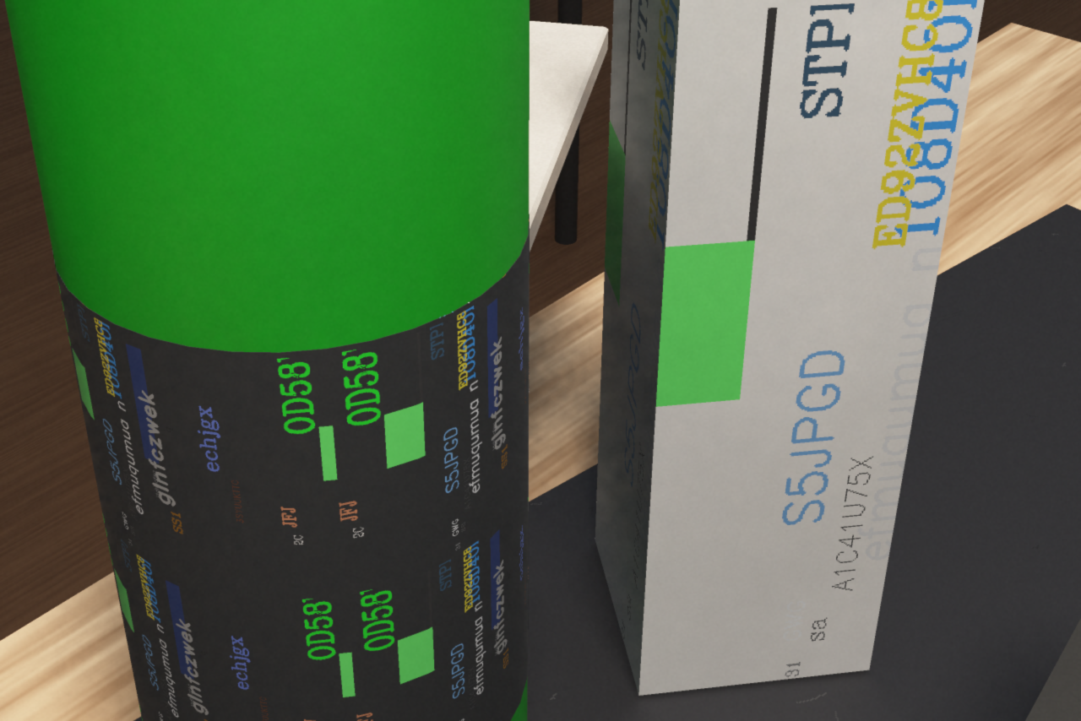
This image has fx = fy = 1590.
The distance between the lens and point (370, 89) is 24.1 centimetres.
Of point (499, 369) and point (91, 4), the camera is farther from point (499, 369).
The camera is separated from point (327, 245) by 25.3 centimetres.
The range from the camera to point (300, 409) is 26.9 centimetres.
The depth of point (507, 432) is 30.4 centimetres.
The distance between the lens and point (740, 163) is 32.6 centimetres.
